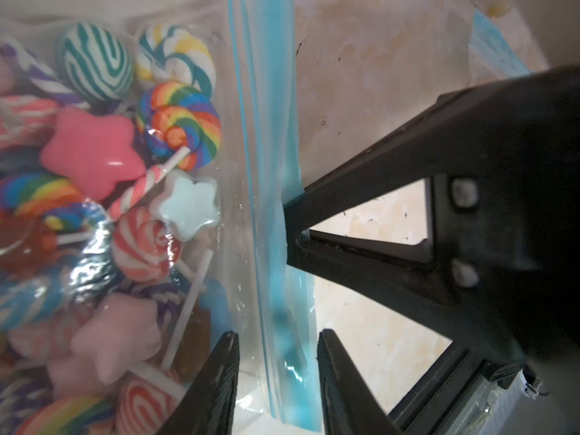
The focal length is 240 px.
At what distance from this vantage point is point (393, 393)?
0.18 metres

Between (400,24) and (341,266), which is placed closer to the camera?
(341,266)

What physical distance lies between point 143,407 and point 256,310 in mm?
53

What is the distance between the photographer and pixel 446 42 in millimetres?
193

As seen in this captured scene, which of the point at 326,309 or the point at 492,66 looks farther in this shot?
the point at 492,66

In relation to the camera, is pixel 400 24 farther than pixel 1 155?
Yes

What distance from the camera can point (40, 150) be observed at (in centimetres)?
6.2

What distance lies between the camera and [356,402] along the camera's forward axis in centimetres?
6.5

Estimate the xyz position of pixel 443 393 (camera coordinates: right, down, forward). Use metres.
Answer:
(0.125, 0.135, 0.212)

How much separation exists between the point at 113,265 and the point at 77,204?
19 millimetres

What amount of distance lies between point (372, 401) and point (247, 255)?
6.9 cm

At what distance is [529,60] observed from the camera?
0.905ft

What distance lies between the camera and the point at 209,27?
3.91 inches

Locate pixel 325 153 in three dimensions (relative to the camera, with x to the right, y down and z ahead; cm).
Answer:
(1.9, -3.4, 13.7)

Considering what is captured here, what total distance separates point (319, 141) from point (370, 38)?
73mm

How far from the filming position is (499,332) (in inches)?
2.71

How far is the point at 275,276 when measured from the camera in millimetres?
102

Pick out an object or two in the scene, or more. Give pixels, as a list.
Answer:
- clear ziploc bag (264, 112)
